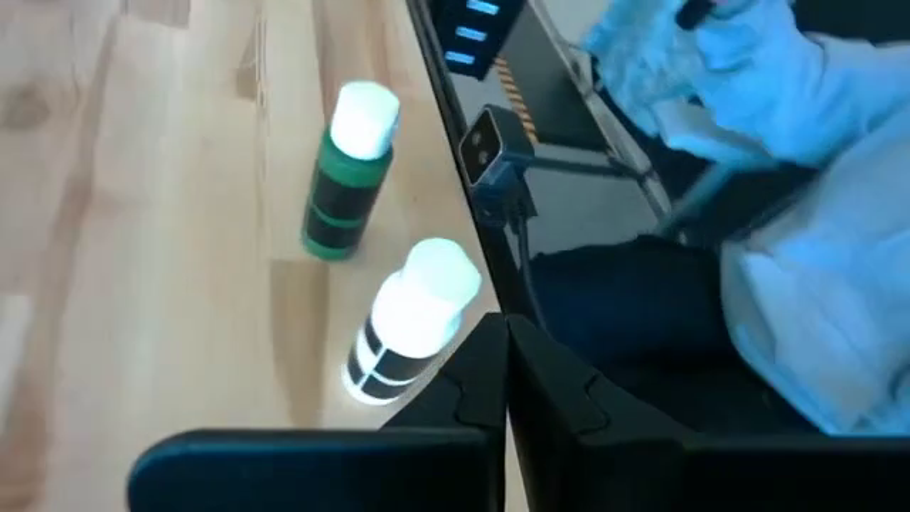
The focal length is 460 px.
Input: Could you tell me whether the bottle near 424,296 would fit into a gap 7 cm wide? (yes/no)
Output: yes
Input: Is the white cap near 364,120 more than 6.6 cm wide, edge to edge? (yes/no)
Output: no
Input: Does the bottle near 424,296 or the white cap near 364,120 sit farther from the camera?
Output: the white cap
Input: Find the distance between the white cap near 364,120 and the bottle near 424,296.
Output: roughly 8.2 cm
